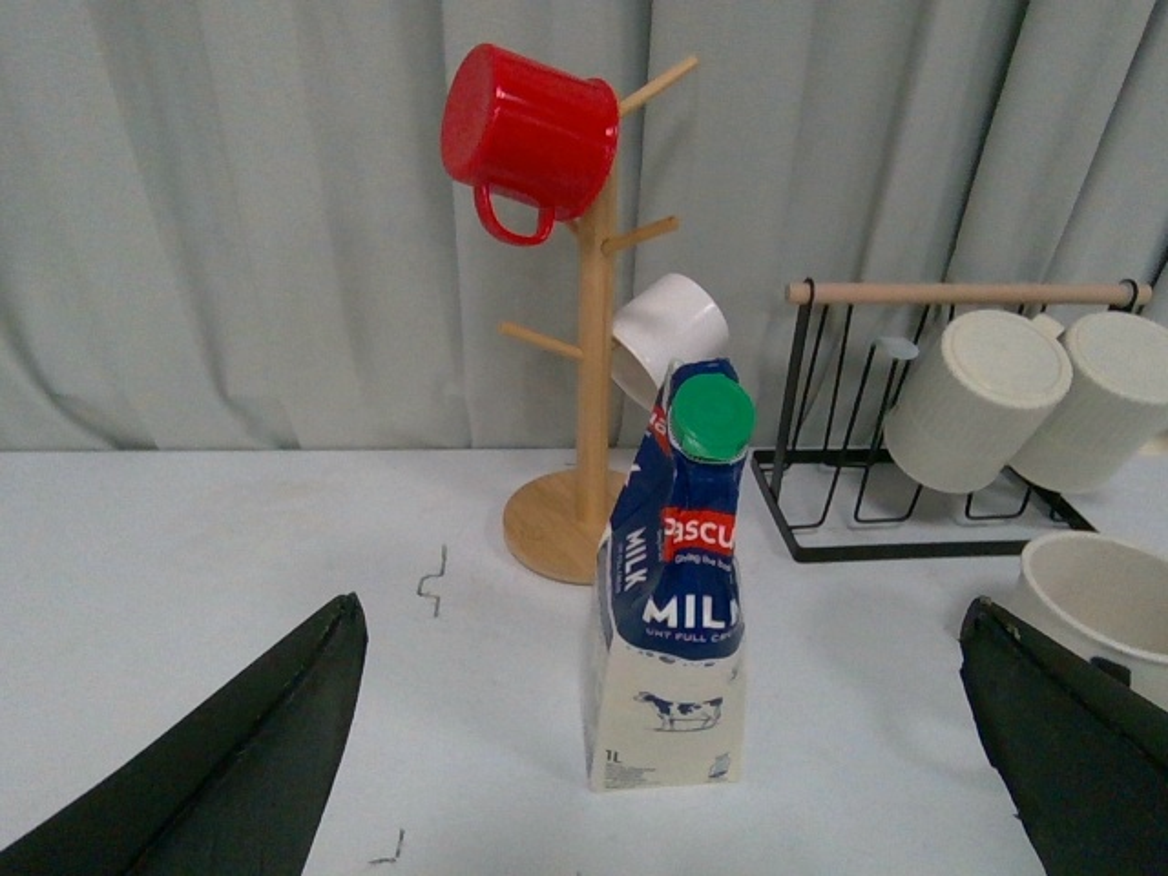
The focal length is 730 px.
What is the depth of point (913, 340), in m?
0.555
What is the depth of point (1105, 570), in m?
0.398
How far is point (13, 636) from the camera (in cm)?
43.9
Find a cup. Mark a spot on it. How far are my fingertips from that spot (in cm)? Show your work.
Where the fingertips would meet: at (648, 602), depth ≈ 10.2 cm
Cup: at (530, 128), depth ≈ 34.6 cm
Forward = object depth - fingertip depth = 34.6 - 10.2 = 24.4 cm
Right of the fingertips ≈ -3.5 cm
Down from the fingertips ≈ -17.4 cm
Straight-line distance = √(forward² + right² + down²) = √(24.4² + (-3.5)² + (-17.4)²) = 30.2 cm
